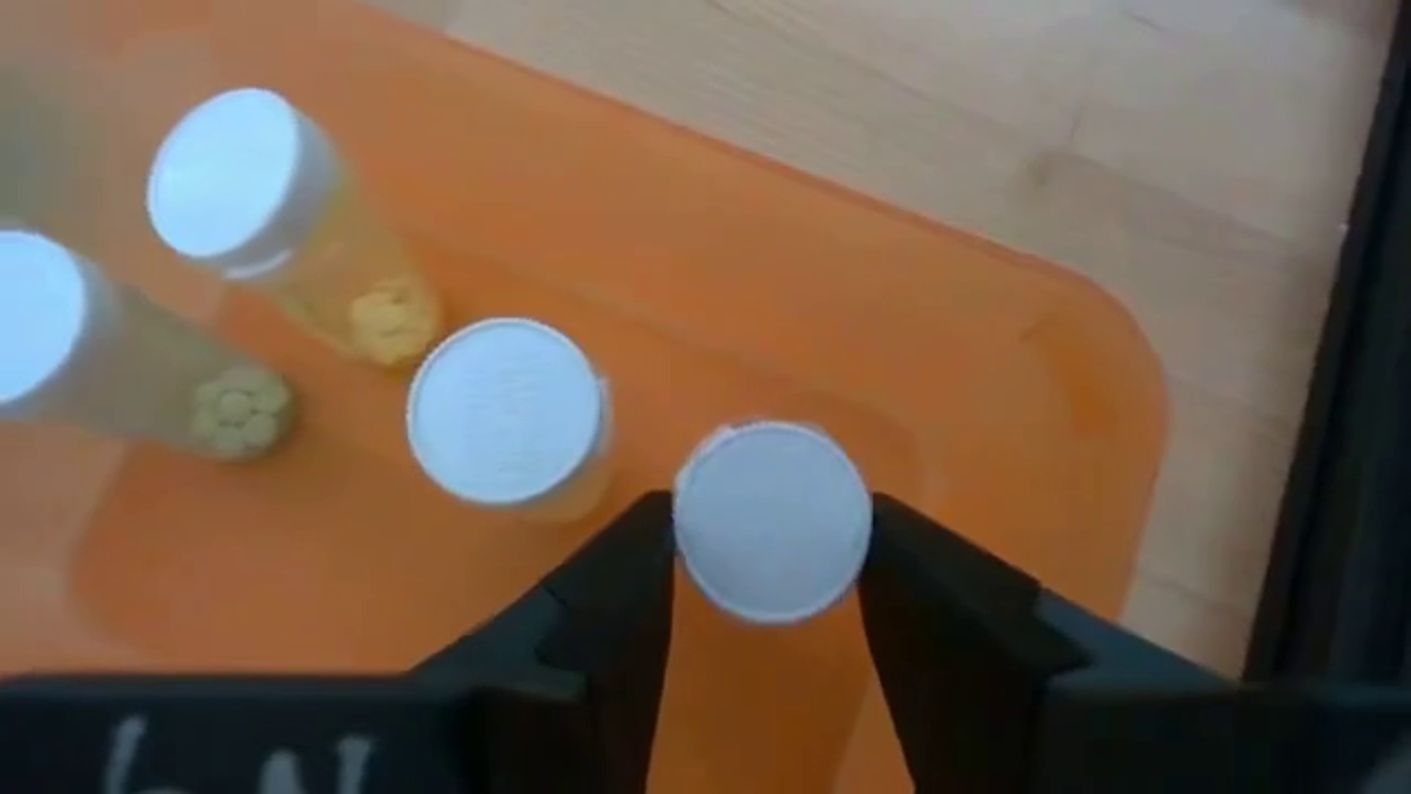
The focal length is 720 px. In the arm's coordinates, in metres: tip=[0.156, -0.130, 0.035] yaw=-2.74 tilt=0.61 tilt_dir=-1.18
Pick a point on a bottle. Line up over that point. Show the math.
Bottle: at (770, 521)
Going straight down, the gripper lands at: (770, 520)
Error right in the picture ~ -0.002 m
Error up in the picture ~ -0.001 m
Picture right, in the arm's axes = (cos(yaw), sin(yaw)) = (cos(-2.74), sin(-2.74)) = (-0.920, -0.391)
Picture up, in the arm's axes = (-sin(yaw), cos(yaw)) = (0.391, -0.920)
Move = error right * picture right + error up * picture up = -0.002 * (-0.920, -0.391) + (-0.001) * (0.391, -0.920) = (0.001, 0.002) m
Target = tip + move = (0.156, -0.130) + (0.001, 0.002) = (0.157, -0.128) m
Length of the move = sqrt(0.001**2 + 0.002**2) = 0.002 m
Lined up before moving (within 0.02 m)? 0.002 < 0.02, so yes
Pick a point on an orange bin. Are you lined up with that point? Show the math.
Orange bin: at (927, 331)
Going straight down, the gripper lands at: (770, 520)
Error right in the picture ~ 0.041 m
Error up in the picture ~ 0.046 m
Picture right, in the arm's axes = (cos(yaw), sin(yaw)) = (cos(-2.74), sin(-2.74)) = (-0.920, -0.391)
Picture up, in the arm's axes = (-sin(yaw), cos(yaw)) = (0.391, -0.920)
Move = error right * picture right + error up * picture up = 0.041 * (-0.920, -0.391) + 0.046 * (0.391, -0.920) = (-0.020, -0.058) m
Target = tip + move = (0.156, -0.130) + (-0.020, -0.058) = (0.136, -0.188) m
Length of the move = sqrt((-0.020)**2 + (-0.058)**2) = 0.061 m
Lined up (within 0.02 m)? 0.061 >= 0.02, so no
